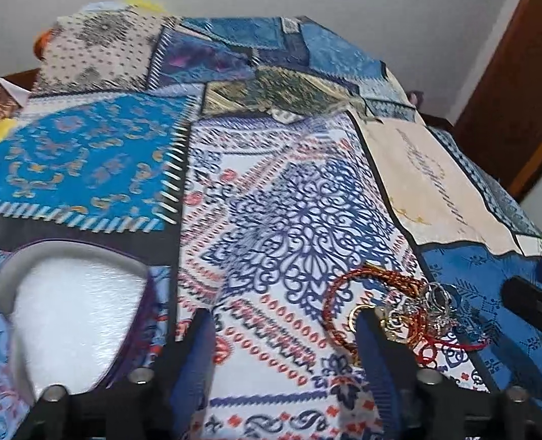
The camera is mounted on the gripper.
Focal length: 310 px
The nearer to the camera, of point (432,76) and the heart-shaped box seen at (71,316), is the heart-shaped box seen at (71,316).
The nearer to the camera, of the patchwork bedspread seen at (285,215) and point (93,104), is the patchwork bedspread seen at (285,215).
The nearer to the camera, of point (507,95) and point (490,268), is point (490,268).
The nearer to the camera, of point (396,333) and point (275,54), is point (396,333).
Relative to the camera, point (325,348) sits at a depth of 13.8 cm.
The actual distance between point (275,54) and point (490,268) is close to 60.8 cm.
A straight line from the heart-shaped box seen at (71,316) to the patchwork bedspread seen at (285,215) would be 13.9 cm long.
